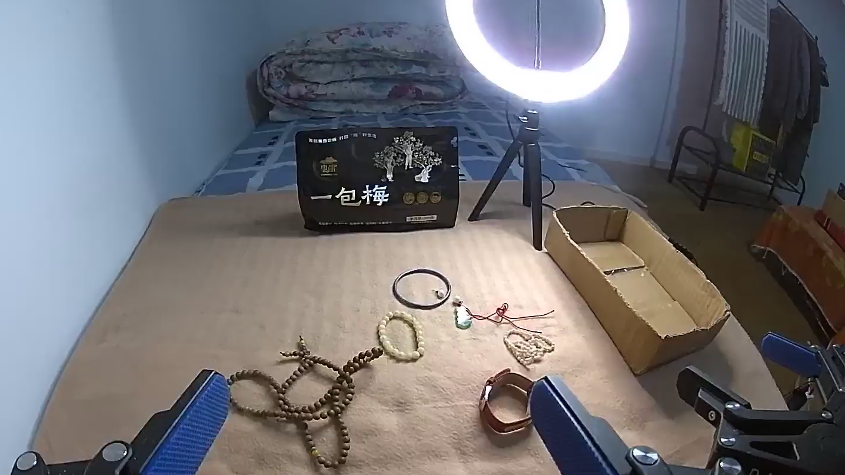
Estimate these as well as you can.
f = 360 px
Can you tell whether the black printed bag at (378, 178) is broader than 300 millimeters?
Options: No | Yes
No
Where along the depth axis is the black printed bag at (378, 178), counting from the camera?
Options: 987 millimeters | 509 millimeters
509 millimeters
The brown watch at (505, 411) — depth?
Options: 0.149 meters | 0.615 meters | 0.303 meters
0.303 meters
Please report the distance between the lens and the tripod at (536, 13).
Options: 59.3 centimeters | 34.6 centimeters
34.6 centimeters
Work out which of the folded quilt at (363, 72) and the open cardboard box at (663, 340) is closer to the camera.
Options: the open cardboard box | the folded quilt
the open cardboard box
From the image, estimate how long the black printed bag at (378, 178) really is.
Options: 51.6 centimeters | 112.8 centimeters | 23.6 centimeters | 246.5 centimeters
23.6 centimeters
